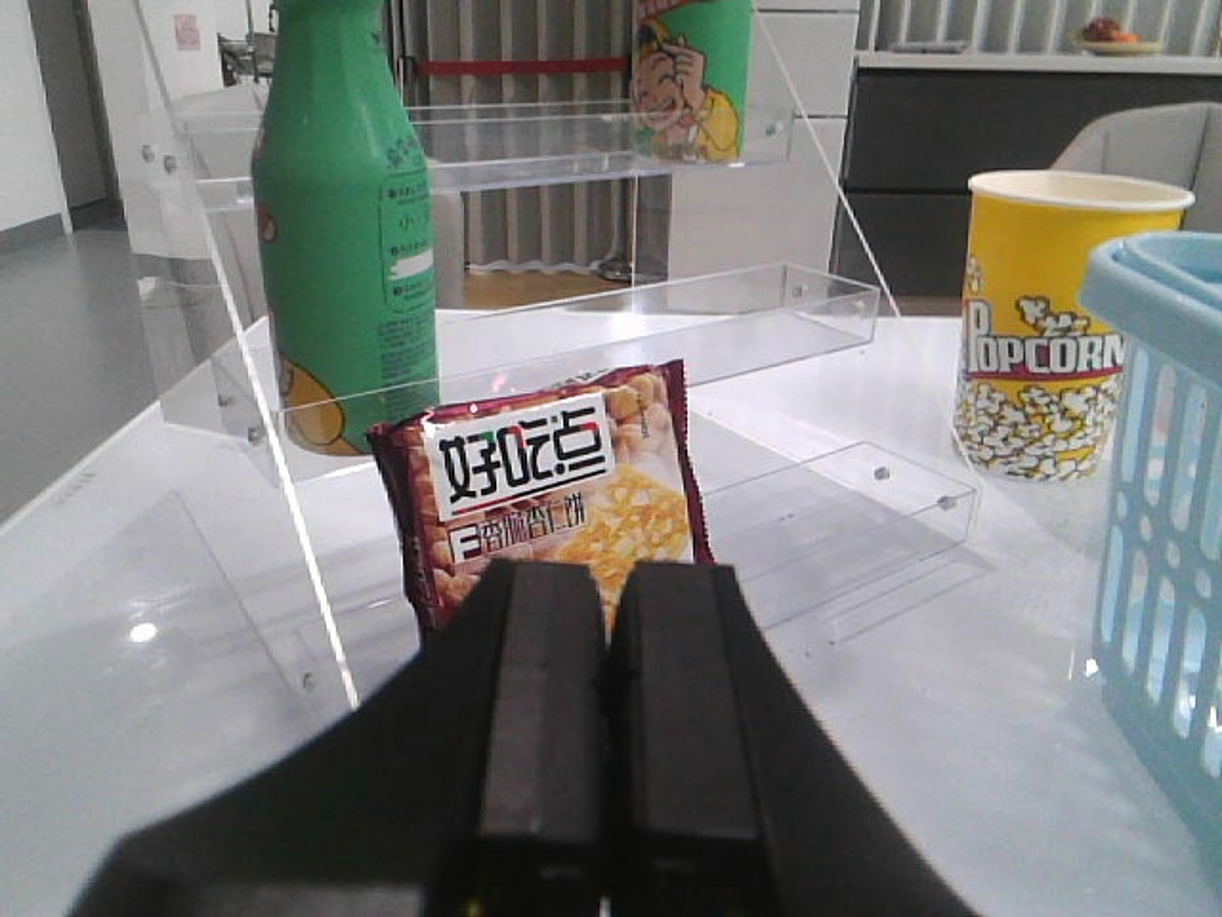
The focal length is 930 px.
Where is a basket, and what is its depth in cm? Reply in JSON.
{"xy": [1152, 285], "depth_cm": 30.7}
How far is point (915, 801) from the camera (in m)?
0.343
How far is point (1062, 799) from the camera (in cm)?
34.5
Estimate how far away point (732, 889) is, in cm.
6.9
